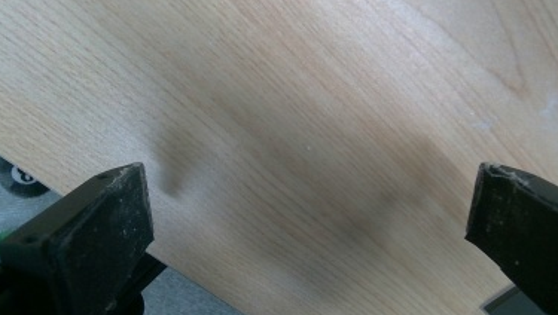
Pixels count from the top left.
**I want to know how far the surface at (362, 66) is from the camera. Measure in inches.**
~3.7 in

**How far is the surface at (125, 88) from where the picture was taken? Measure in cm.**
~9.6 cm

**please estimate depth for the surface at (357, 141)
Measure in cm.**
~10.1 cm

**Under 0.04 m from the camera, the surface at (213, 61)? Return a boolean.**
false

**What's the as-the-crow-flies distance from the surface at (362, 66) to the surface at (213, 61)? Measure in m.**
~0.043 m

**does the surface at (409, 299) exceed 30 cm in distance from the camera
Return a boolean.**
false

